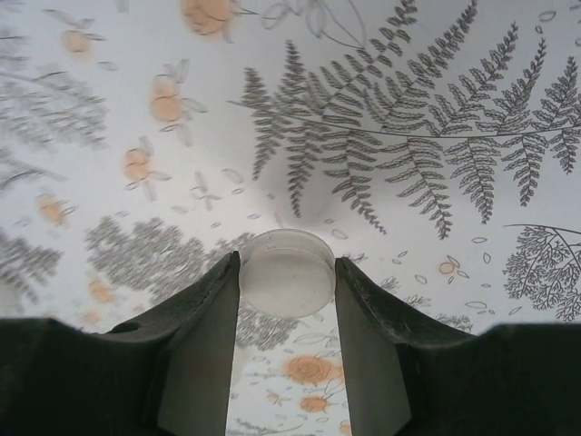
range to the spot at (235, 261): 0.135 meters
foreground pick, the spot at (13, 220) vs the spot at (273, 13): the spot at (273, 13)
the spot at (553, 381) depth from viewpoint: 0.031 meters
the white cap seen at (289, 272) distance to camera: 0.136 meters
